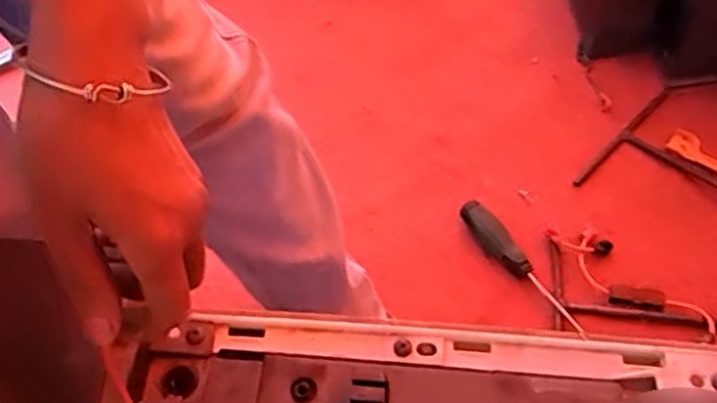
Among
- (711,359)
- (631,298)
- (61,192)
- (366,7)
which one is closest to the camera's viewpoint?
(61,192)

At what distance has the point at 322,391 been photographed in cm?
39.3

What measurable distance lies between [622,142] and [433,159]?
0.780 ft

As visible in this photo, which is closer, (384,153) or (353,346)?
(353,346)

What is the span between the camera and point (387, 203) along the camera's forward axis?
0.892 meters

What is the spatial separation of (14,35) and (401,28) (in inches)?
28.99

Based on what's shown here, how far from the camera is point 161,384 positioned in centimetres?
39.7

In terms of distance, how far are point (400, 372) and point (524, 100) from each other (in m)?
0.637

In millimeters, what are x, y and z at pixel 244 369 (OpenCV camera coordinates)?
(-64, 94, 402)

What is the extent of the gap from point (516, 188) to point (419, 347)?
49.9cm

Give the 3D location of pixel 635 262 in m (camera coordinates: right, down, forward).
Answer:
(0.314, 0.069, 0.811)

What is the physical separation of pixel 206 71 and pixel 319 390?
0.227 metres

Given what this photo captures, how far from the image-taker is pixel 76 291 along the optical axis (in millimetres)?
285

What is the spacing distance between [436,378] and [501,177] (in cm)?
52.1

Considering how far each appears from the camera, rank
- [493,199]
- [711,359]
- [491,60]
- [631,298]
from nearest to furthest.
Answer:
[711,359], [631,298], [493,199], [491,60]

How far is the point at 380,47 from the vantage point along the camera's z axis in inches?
42.16

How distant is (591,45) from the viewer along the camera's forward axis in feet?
3.296

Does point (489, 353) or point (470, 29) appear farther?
point (470, 29)

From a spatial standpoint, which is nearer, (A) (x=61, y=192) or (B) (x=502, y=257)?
(A) (x=61, y=192)

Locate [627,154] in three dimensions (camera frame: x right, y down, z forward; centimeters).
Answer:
(33.4, -5.9, 88.7)

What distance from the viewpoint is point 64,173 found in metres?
0.261

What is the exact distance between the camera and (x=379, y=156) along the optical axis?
93.6 cm

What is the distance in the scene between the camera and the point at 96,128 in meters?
0.260
